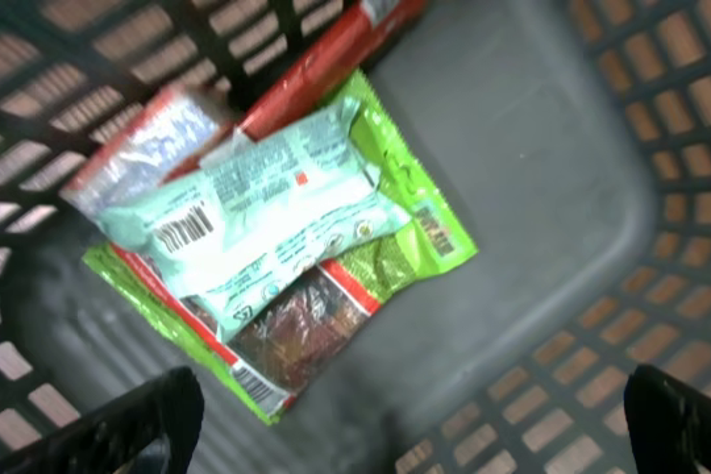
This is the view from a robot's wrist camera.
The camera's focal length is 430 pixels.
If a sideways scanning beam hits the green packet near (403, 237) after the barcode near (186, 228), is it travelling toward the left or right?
right
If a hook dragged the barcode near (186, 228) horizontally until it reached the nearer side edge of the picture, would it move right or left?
left
